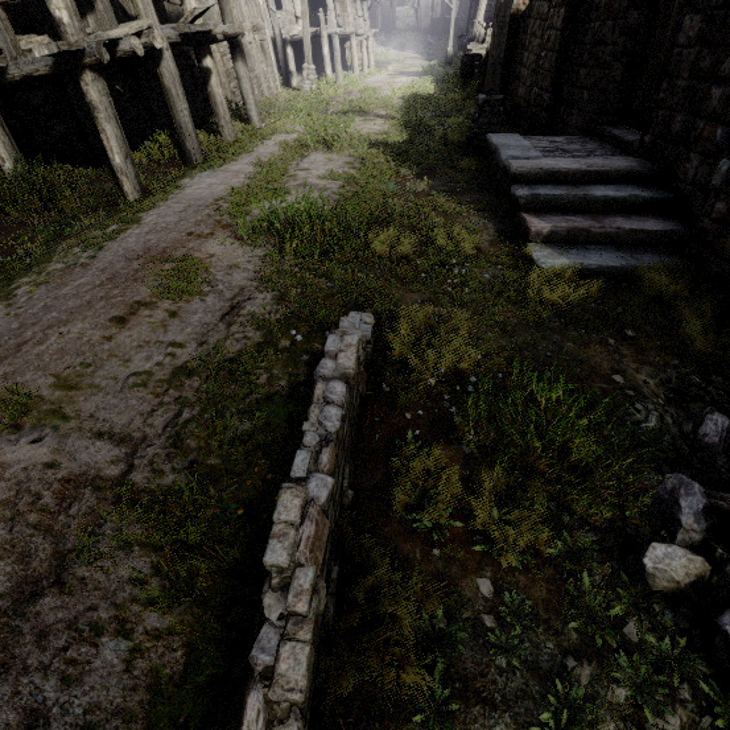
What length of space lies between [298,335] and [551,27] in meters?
11.9

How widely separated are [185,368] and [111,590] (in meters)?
2.07

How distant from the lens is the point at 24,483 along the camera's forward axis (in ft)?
11.0

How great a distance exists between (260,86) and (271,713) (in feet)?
75.4

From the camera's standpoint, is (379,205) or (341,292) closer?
(341,292)

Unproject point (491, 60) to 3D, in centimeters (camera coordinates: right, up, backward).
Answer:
(291, 703, -954)

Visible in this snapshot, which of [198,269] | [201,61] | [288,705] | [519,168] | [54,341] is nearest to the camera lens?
[288,705]

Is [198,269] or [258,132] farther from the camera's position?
[258,132]

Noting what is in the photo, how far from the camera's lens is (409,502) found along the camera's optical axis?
3.29m

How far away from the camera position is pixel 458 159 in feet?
33.7

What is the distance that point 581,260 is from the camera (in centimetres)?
575

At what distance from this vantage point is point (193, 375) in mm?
4176

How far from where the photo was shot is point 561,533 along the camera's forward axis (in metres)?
3.15

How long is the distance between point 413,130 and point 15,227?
1054cm

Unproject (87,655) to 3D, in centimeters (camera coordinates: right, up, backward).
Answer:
(-161, -169, -250)

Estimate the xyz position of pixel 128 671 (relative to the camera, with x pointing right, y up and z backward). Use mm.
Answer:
(-1354, -1751, -2463)

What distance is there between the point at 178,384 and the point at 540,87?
41.8ft

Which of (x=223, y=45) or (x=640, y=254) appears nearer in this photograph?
(x=640, y=254)

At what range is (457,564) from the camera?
301cm

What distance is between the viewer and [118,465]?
3426mm

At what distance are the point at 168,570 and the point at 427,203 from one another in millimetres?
7229

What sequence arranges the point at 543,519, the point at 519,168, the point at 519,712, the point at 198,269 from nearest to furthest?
the point at 519,712 < the point at 543,519 < the point at 198,269 < the point at 519,168

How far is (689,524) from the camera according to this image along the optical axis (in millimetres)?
2999
